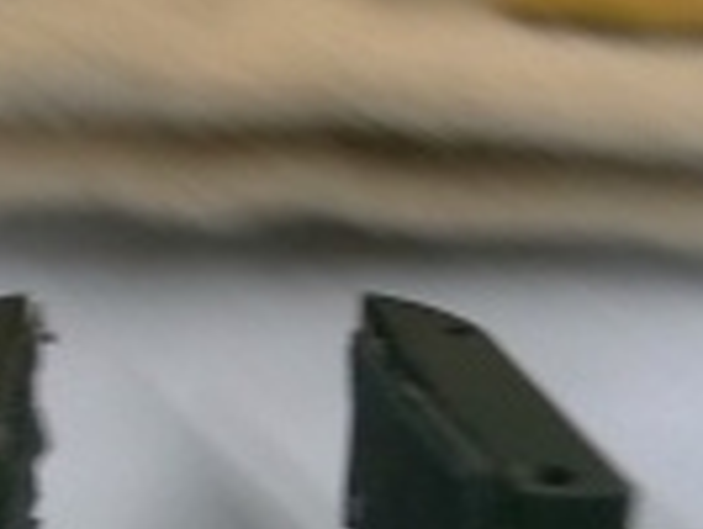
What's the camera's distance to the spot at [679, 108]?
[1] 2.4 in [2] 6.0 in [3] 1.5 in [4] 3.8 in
2
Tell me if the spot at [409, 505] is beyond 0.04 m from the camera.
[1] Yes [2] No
1
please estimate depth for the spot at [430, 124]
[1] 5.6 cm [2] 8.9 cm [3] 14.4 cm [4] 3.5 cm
3
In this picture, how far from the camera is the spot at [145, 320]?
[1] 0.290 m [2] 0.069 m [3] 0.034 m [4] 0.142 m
4
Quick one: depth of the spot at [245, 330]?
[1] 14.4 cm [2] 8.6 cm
1
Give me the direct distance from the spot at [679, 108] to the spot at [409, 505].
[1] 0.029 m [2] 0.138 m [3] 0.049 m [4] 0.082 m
4
